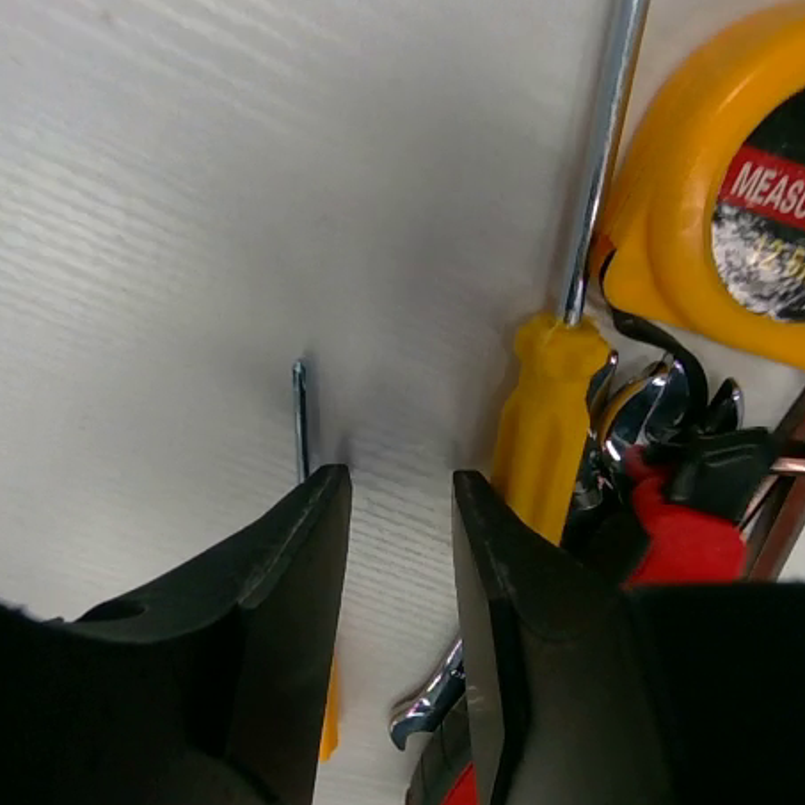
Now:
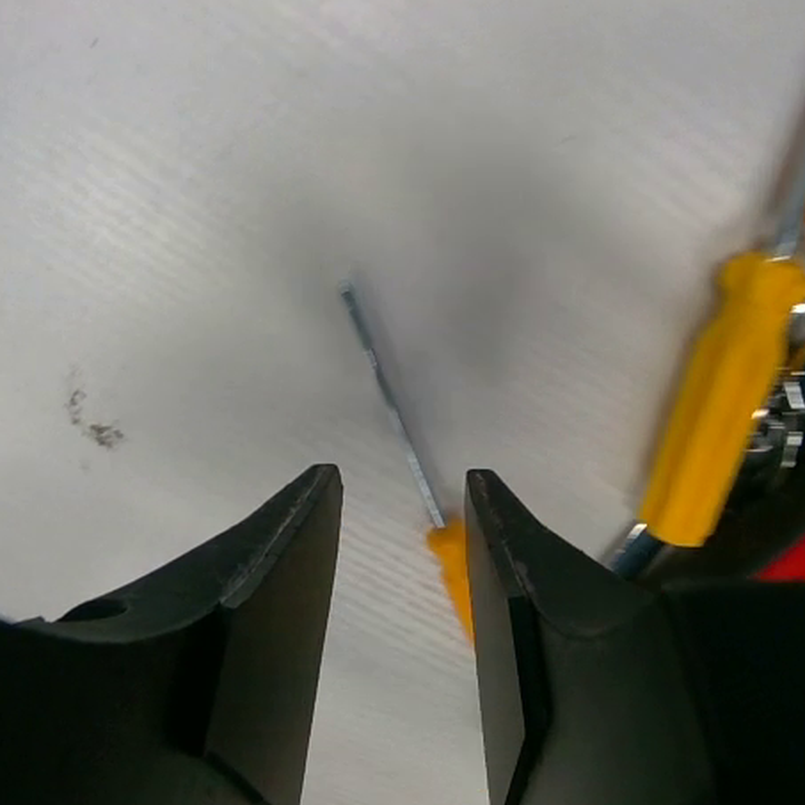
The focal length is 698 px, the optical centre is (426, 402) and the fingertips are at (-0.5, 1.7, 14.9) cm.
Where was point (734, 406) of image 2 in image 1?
[543, 477]
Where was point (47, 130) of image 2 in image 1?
out of view
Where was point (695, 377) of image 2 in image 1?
[503, 448]
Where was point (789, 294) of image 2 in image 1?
[578, 362]
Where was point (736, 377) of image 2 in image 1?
[539, 450]
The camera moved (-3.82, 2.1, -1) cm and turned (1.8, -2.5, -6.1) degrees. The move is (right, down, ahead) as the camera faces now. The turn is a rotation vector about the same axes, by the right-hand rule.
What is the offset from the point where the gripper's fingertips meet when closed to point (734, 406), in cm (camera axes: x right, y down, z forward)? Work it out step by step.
In image 1: (543, 477)
Lens distortion: small
Corrected for the turn = (543, 477) rotated by (-1.8, 2.5, 6.1) degrees = (565, 514)
Shift in x = 565 - 734 = -169 px
Pixels from centre = 565 - 426 = 139 px
Depth = (focal length * move right - pixels from centre * move ahead) / shift = (698 * (-3.82) - 139 * (-1)) / (-169) = (-2666.36 - (-139)) / (-169) = -2527.36 / (-169) = 15.0 cm
Right of the camera = (x - centre x) * depth / focal length = (734 - 426) * 15.0 / 698 = 6.6 cm
Down from the camera = (y - centre y) * depth / focal length = (406 - 402) * 15.0 / 698 = 0.1 cm
From the fingertips = (right, down, depth) - fingertips = (6.6, 0.1, 15.0) - (-0.5, 1.7, 14.9) = (7.1, -1.6, 0.1) cm
Between the fingers? no
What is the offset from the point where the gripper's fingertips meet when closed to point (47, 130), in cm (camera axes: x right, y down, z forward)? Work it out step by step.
In image 1: out of view, so can't triangulate
Depth by eye ~ 13.4 cm
Right of the camera = (x - centre x) * depth / focal length = (47 - 426) * 13.4 / 698 = -7.3 cm
Down from the camera = (y - centre y) * depth / focal length = (130 - 402) * 13.4 / 698 = -5.2 cm
From the fingertips = (right, down, depth) - fingertips = (-7.3, -5.2, 13.4) - (-0.5, 1.7, 14.9) = (-6.8, -6.9, -1.5) cm
Between the fingers? no
